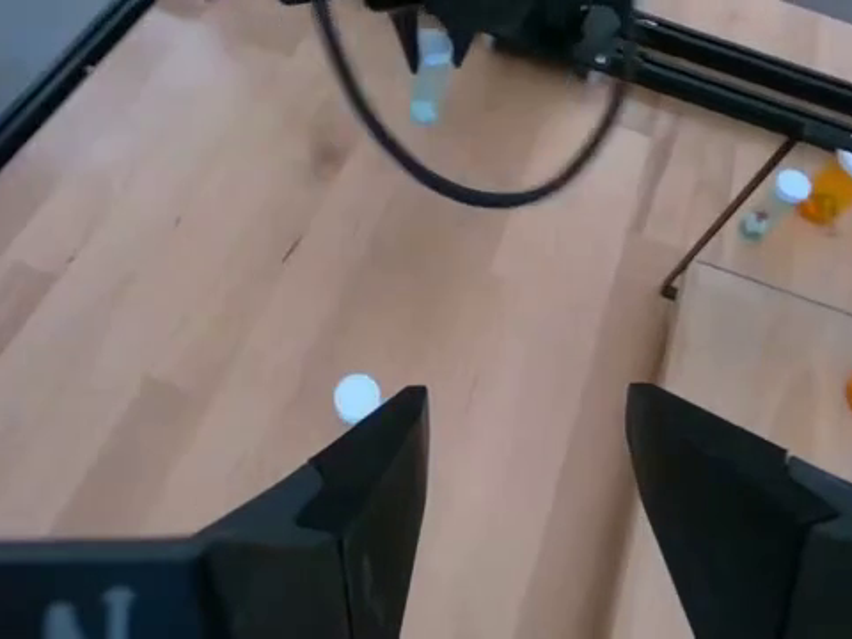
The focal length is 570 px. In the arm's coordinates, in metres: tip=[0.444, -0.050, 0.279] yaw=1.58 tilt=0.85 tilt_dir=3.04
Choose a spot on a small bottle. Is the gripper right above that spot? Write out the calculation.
Small bottle: at (790, 192)
Going straight down, the gripper lands at: (442, 551)
Gap right in the picture ~ 0.253 m
Gap up in the picture ~ 0.249 m
Picture right, in the arm's axes = (cos(yaw), sin(yaw)) = (cos(1.58), sin(1.58)) = (-0.009, 1.000)
Picture up, in the arm's axes = (-sin(yaw), cos(yaw)) = (-1.000, -0.009)
Move = gap right * picture right + gap up * picture up = 0.253 * (-0.009, 1.000) + 0.249 * (-1.000, -0.009) = (-0.251, 0.251) m
New position = tip + move = (0.444, -0.050) + (-0.251, 0.251) = (0.193, 0.201) m
Distance to move = sqrt((-0.251)**2 + 0.251**2) = 0.355 m
Lined up (within 0.02 m)? 0.355 >= 0.02, so no
